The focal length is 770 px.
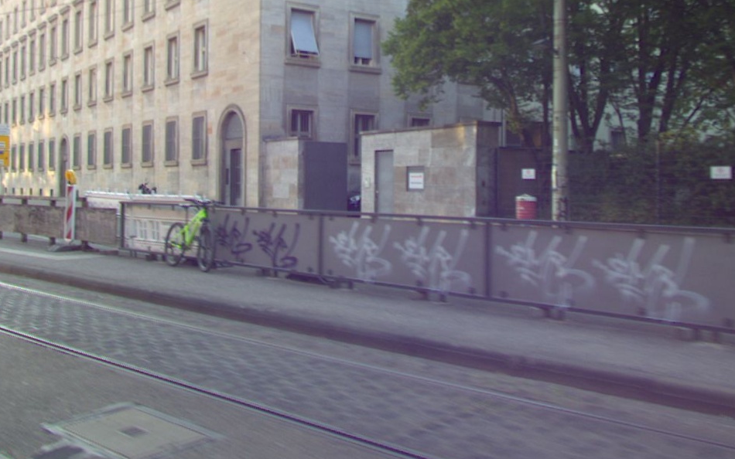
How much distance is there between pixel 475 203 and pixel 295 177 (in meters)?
9.89

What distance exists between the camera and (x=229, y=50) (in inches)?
1303

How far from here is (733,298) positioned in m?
6.68

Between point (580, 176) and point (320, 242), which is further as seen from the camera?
point (580, 176)

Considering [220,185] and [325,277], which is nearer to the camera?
[325,277]

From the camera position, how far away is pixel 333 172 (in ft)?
99.2

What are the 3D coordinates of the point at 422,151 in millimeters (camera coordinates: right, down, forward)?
(1660, -2334, 23699)

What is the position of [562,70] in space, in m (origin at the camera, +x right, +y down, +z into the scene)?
(4.54, -3.63, 18.22)

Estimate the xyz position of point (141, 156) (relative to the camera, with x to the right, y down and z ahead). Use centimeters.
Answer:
(-1263, -392, 4197)

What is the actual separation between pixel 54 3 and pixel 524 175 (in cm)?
4585

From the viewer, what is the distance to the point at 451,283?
339 inches

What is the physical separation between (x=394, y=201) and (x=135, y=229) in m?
12.5

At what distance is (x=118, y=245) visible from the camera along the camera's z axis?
45.2 feet

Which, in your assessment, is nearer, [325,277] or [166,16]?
[325,277]

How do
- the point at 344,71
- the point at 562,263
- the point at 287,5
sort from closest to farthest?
the point at 562,263 < the point at 287,5 < the point at 344,71

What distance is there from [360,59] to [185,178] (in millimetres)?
10322

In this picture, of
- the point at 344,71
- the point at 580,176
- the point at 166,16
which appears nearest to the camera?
the point at 580,176

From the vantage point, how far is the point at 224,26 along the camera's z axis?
33447mm

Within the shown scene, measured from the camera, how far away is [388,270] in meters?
9.15

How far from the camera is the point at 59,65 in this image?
5499 cm

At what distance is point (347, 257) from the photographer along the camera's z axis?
31.6 feet

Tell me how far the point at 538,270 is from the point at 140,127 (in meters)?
37.4

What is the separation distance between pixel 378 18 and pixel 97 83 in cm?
2223
